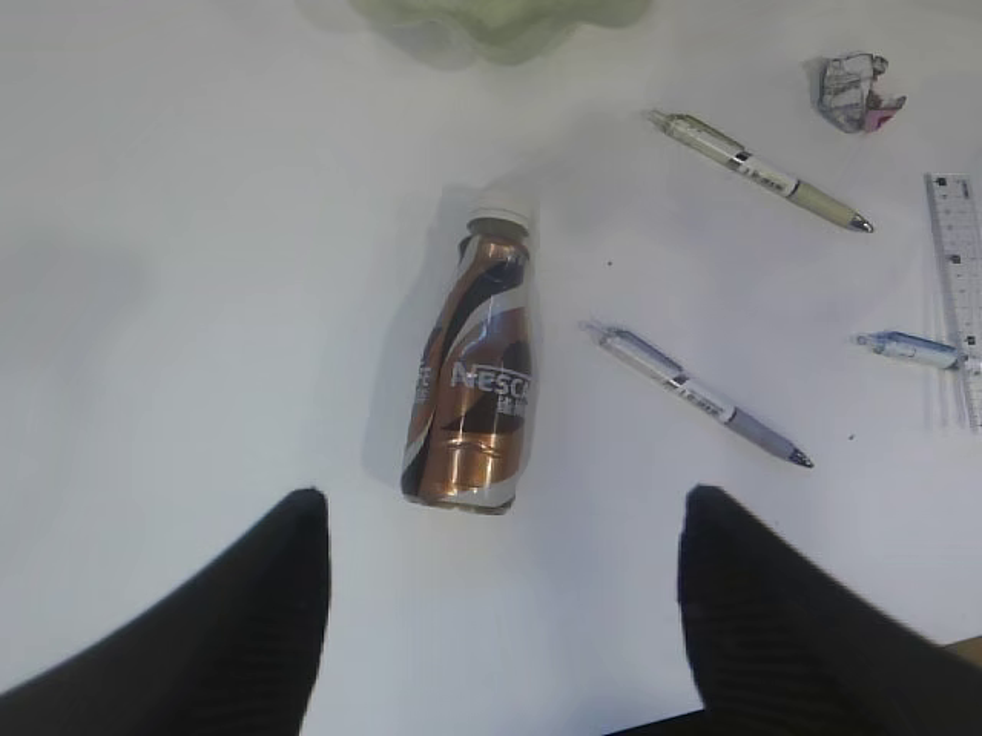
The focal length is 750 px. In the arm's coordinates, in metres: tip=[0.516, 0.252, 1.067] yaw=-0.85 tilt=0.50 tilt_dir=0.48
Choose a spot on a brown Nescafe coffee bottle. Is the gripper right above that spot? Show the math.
Brown Nescafe coffee bottle: at (465, 445)
Spot straight below the gripper: (433, 468)
Error right in the picture ≈ 0.014 m
Error up in the picture ≈ 0.010 m
Picture right, in the arm's axes = (cos(yaw), sin(yaw)) = (cos(-0.85), sin(-0.85)) = (0.660, -0.751)
Picture up, in the arm's axes = (-sin(yaw), cos(yaw)) = (0.751, 0.660)
Move = error right × picture right + error up × picture up = 0.014 × (0.660, -0.751) + 0.010 × (0.751, 0.660) = (0.017, -0.004) m
Goal = tip + move = (0.516, 0.252) + (0.017, -0.004) = (0.533, 0.248) m
Distance to move = √(0.017² + (-0.004)²) = 0.017 m
Lined up (within 0.02 m)? 0.017 < 0.02, so yes
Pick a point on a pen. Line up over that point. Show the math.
Pen: at (686, 129)
Spot straight below the gripper: (433, 468)
Error right in the picture ≈ 0.145 m
Error up in the picture ≈ 0.192 m
Picture right, in the arm's axes = (cos(yaw), sin(yaw)) = (cos(-0.85), sin(-0.85)) = (0.660, -0.751)
Picture up, in the arm's axes = (-sin(yaw), cos(yaw)) = (0.751, 0.660)
Move = error right × picture right + error up × picture up = 0.145 × (0.660, -0.751) + 0.192 × (0.751, 0.660) = (0.240, 0.018) m
Goal = tip + move = (0.516, 0.252) + (0.240, 0.018) = (0.756, 0.270) m
Distance to move = √(0.240² + 0.018²) = 0.241 m
Lined up before the move (within 0.02 m)? 0.241 ≥ 0.02, so no
